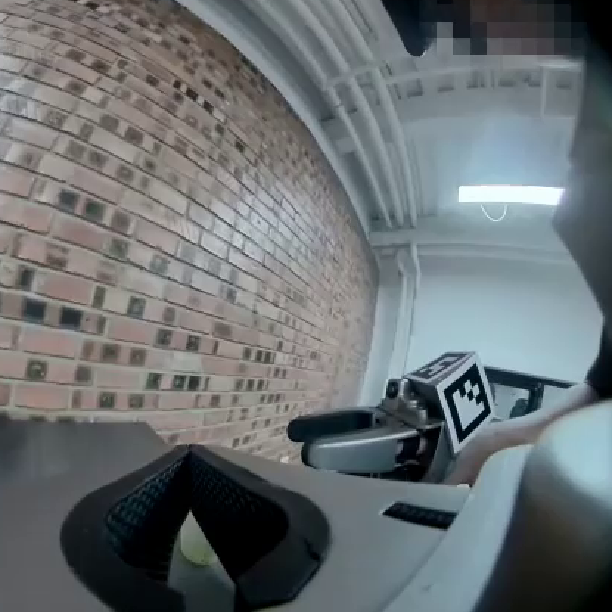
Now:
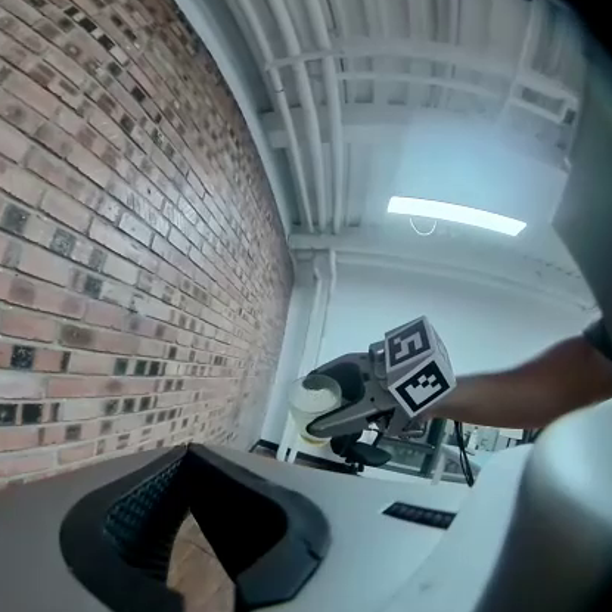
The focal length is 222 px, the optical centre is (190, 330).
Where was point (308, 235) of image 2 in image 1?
[388, 230]
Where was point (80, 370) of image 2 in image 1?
[223, 354]
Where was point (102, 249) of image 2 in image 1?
[236, 269]
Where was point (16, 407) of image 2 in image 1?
[186, 378]
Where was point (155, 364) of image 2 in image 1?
[268, 354]
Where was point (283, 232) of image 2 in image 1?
[363, 231]
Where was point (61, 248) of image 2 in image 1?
[213, 270]
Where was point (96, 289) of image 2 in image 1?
[233, 297]
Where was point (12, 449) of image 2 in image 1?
[178, 408]
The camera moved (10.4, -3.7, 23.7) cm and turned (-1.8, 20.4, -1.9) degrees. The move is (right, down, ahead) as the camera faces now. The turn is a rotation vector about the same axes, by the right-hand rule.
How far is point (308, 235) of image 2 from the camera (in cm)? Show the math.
In image 1: (388, 230)
Lens distortion: too large to triangulate
Estimated depth ≈ 210.7 cm
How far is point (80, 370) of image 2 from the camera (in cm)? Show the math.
In image 1: (223, 354)
Lens distortion: too large to triangulate
Estimated depth ≈ 48.4 cm
